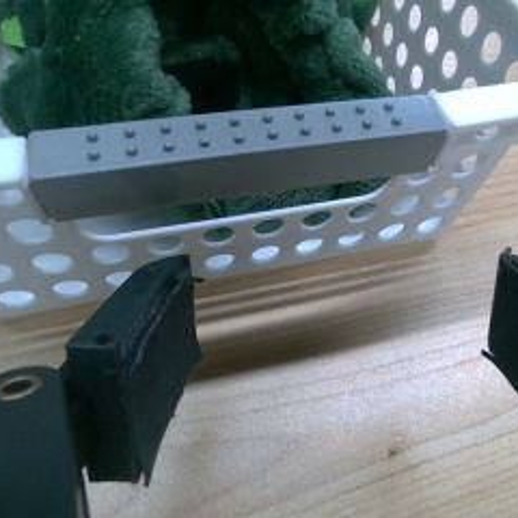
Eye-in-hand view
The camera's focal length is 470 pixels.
Question: To hold on to the grey studded grip for as long as possible while panning, which way should the camera go, left or right?
Answer: left

Question: Which direction of camera yaw, right or left, would bring the grey studded grip closer to the middle of the image?
Answer: left

Question: Using screen coordinates where y increases downward, is the dy needed to move a cursor from the grey studded grip to the dark green plush toy positive or negative?
Answer: negative

